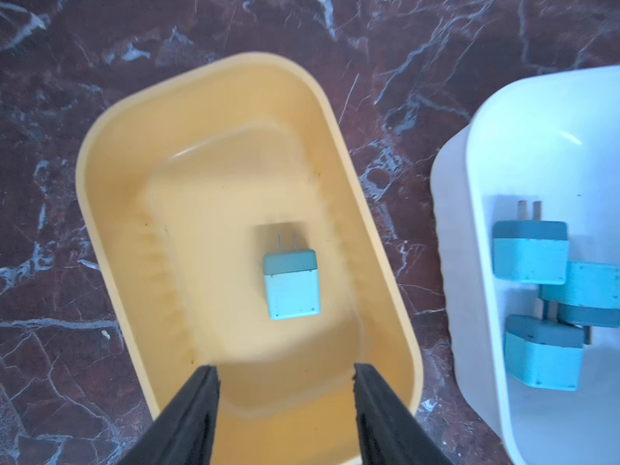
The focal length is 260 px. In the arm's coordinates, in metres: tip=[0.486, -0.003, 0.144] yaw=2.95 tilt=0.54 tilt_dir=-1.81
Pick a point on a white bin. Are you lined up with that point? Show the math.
White bin: at (558, 142)
Spot straight below the gripper: (281, 314)
Offset right in the picture ≈ 0.241 m
Offset up in the picture ≈ 0.128 m
Picture right, in the arm's axes = (cos(yaw), sin(yaw)) = (cos(2.95), sin(2.95)) = (-0.982, 0.190)
Picture up, in the arm's axes = (-sin(yaw), cos(yaw)) = (-0.190, -0.982)
Move = offset right × picture right + offset up × picture up = 0.241 × (-0.982, 0.190) + 0.128 × (-0.190, -0.982) = (-0.261, -0.080) m
Goal = tip + move = (0.486, -0.003) + (-0.261, -0.080) = (0.225, -0.083) m
Length of the move = √((-0.261)² + (-0.080)²) = 0.273 m
Lined up (within 0.02 m)? 0.273 ≥ 0.02, so no
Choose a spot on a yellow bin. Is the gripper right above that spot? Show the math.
Yellow bin: at (215, 167)
Spot straight below the gripper: (281, 314)
Offset right in the picture ≈ -0.055 m
Offset up in the picture ≈ 0.111 m
Picture right, in the arm's axes = (cos(yaw), sin(yaw)) = (cos(2.95), sin(2.95)) = (-0.982, 0.190)
Picture up, in the arm's axes = (-sin(yaw), cos(yaw)) = (-0.190, -0.982)
Move = offset right × picture right + offset up × picture up = -0.055 × (-0.982, 0.190) + 0.111 × (-0.190, -0.982) = (0.033, -0.119) m
Goal = tip + move = (0.486, -0.003) + (0.033, -0.119) = (0.519, -0.122) m
Length of the move = √(0.033² + (-0.119)²) = 0.123 m
Lined up (within 0.02 m)? 0.123 ≥ 0.02, so no
